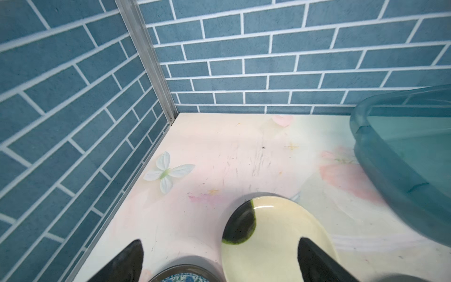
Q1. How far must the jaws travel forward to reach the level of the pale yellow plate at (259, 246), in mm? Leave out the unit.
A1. 90

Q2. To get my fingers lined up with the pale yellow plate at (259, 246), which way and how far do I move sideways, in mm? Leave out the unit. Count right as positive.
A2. 58

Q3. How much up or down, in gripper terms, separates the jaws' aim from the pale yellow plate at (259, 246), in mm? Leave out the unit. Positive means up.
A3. -139

